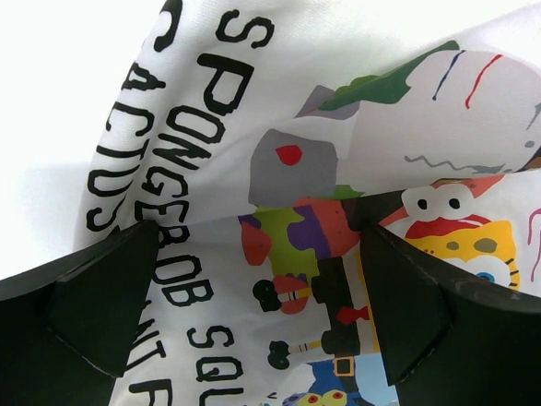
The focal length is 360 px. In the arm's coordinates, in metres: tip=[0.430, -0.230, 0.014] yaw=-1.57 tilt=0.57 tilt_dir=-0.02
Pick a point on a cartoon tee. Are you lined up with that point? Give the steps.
Cartoon tee: at (286, 157)
Going straight down, the gripper lands at: (256, 228)
Offset right in the image ~ 0.010 m
Offset up in the image ~ 0.034 m
Image right, in the arm's axes = (cos(yaw), sin(yaw)) = (cos(-1.57), sin(-1.57)) = (0.001, -1.000)
Image up, in the arm's axes = (-sin(yaw), cos(yaw)) = (1.000, 0.001)
Move = offset right * image right + offset up * image up = 0.010 * (0.001, -1.000) + 0.034 * (1.000, 0.001) = (0.034, -0.010) m
Target = tip + move = (0.430, -0.230) + (0.034, -0.010) = (0.464, -0.240) m
Distance to move = sqrt(0.034**2 + (-0.010)**2) = 0.035 m
Lined up (within 0.02 m)? 0.035 >= 0.02, so no
